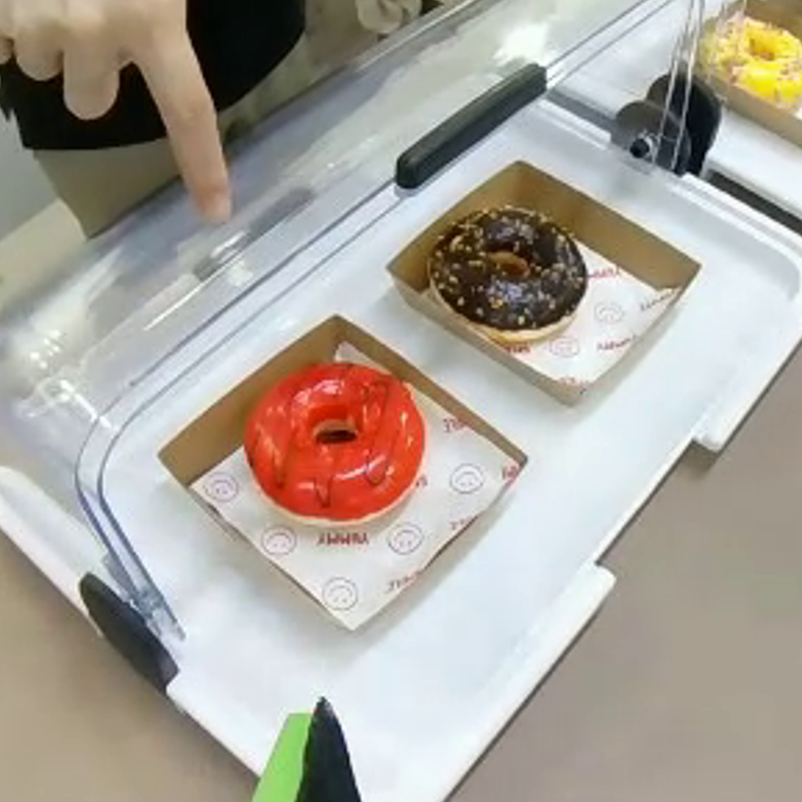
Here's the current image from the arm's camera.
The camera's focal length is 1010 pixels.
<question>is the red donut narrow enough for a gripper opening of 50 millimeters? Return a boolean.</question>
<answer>false</answer>
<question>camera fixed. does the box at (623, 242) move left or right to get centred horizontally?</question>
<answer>left</answer>
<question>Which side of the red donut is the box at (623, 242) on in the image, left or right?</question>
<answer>right</answer>
